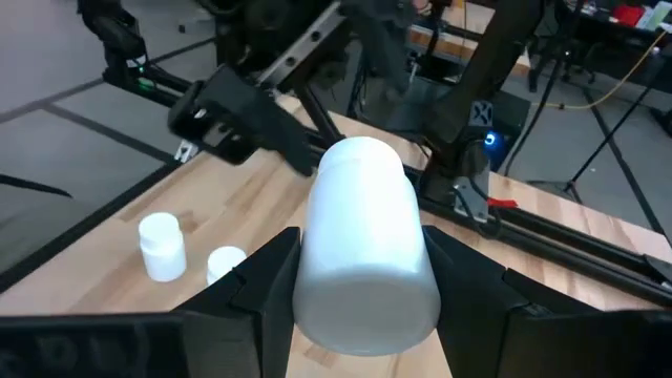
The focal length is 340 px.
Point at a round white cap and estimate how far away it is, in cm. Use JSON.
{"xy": [227, 256], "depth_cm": 32.4}
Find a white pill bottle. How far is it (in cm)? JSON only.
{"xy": [368, 299], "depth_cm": 8.0}
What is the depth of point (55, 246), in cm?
37.7
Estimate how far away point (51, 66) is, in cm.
239.6
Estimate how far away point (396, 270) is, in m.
0.08
